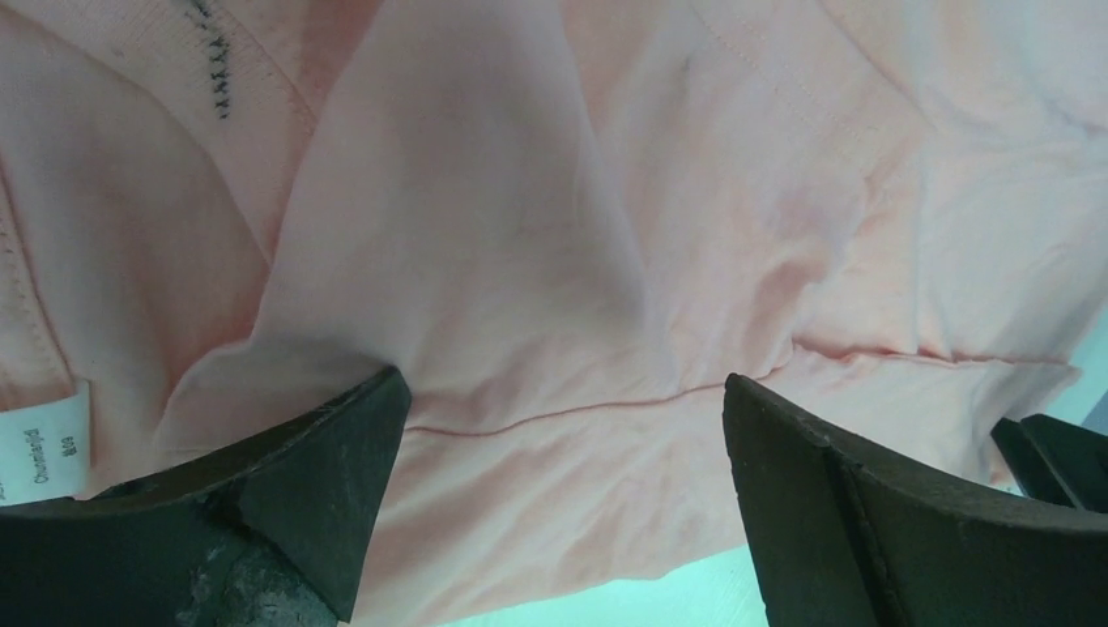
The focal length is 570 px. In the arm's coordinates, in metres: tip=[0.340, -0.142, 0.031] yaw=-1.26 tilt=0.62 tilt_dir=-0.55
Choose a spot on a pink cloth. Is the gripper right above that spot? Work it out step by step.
Pink cloth: pixel (575, 203)
Spot straight below the gripper: (529, 352)
Offset right in the image ≈ 0.011 m
Offset up in the image ≈ 0.044 m
Image right, in the arm's axes = (cos(yaw), sin(yaw)) = (cos(-1.26), sin(-1.26)) = (0.306, -0.952)
Image up, in the arm's axes = (-sin(yaw), cos(yaw)) = (0.952, 0.306)
Move = offset right * image right + offset up * image up = 0.011 * (0.306, -0.952) + 0.044 * (0.952, 0.306) = (0.045, 0.003) m
New position = tip + move = (0.340, -0.142) + (0.045, 0.003) = (0.385, -0.139) m
Length of the move = sqrt(0.045^2 + 0.003^2) = 0.045 m
Lined up (within 0.02 m)? 0.045 >= 0.02, so no
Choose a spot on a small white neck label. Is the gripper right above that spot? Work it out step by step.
Small white neck label: pixel (43, 430)
Spot straight below the gripper: (529, 352)
Offset right in the image ≈ -0.108 m
Offset up in the image ≈ 0.011 m (measured parallel to the ground, though from here the point appears below the landing spot)
Image right, in the arm's axes = (cos(yaw), sin(yaw)) = (cos(-1.26), sin(-1.26)) = (0.306, -0.952)
Image up, in the arm's axes = (-sin(yaw), cos(yaw)) = (0.952, 0.306)
Move = offset right * image right + offset up * image up = -0.108 * (0.306, -0.952) + 0.011 * (0.952, 0.306) = (-0.023, 0.106) m
New position = tip + move = (0.340, -0.142) + (-0.023, 0.106) = (0.317, -0.036) m
Length of the move = sqrt((-0.023)^2 + 0.106^2) = 0.108 m
Lined up (within 0.02 m)? 0.108 >= 0.02, so no
